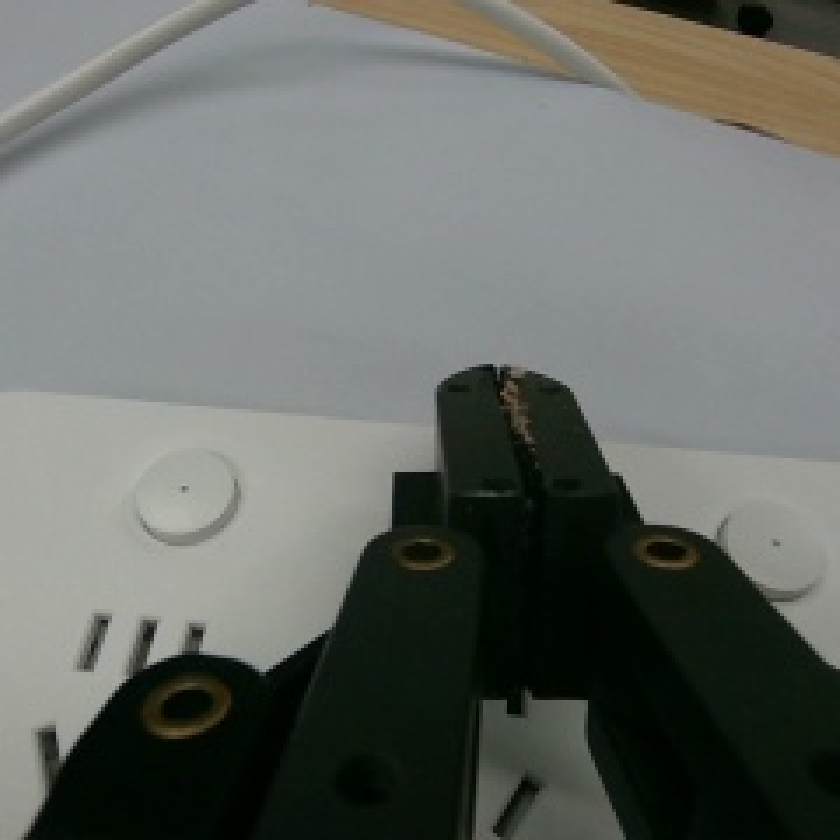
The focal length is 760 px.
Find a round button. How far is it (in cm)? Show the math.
Pixel: (190, 484)
Endpoints: (134, 498), (236, 498)
Size in the image = 236 - 134 = 102 px
Physical size ≈ 1.5 cm
Distance from the camera = focal length · physical size / size in the image = 760 · 1.5 / 102 = 11.2 cm
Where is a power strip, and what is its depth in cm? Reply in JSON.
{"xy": [92, 533], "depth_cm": 10.8}
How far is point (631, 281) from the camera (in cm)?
18.6
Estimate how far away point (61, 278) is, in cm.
18.3
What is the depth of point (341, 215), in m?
0.198
